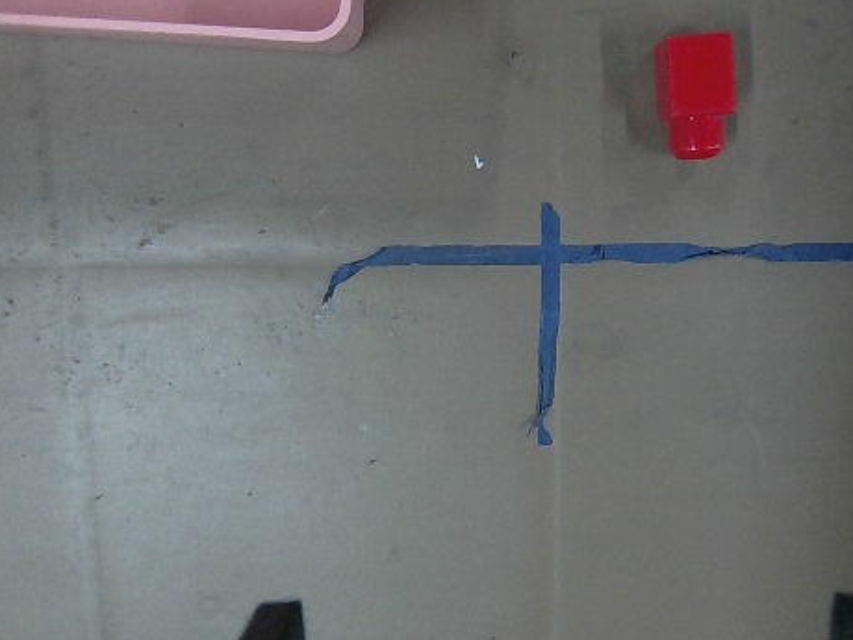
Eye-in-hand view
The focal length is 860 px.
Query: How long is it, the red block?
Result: 5.8 cm.
